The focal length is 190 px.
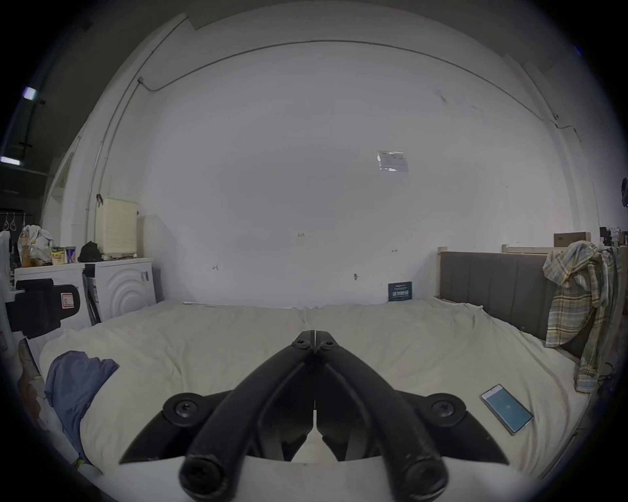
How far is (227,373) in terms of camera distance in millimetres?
429

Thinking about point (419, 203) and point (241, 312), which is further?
point (419, 203)

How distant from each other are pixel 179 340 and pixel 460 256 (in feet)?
4.67

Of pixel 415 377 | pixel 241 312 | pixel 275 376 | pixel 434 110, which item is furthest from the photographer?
pixel 434 110

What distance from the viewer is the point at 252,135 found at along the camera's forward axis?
1.20 meters

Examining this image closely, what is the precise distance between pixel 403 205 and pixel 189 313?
1.52 meters

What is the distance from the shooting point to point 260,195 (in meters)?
1.20

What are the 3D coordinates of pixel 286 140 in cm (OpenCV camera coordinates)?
(-20.2, -80.5, 118.8)

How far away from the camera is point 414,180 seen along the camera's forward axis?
3.750ft

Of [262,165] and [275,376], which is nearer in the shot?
[275,376]

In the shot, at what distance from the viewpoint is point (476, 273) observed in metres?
0.68

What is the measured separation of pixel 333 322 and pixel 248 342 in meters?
0.39

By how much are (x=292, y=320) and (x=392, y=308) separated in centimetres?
55.4

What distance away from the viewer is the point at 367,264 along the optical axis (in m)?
1.16

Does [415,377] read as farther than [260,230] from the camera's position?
No

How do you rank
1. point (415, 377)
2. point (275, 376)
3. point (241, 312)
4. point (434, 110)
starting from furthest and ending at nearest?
point (434, 110), point (241, 312), point (415, 377), point (275, 376)

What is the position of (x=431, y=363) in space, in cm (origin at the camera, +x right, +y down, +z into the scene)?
(34.5, 32.9, 40.6)

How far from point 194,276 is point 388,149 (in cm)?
173.6

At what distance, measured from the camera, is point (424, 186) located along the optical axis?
3.735ft

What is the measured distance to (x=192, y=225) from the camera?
1.24 m

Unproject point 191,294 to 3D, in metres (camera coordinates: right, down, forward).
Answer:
(-0.962, 0.342, 1.235)

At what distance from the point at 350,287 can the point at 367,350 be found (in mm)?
622

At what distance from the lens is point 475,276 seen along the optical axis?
0.68m
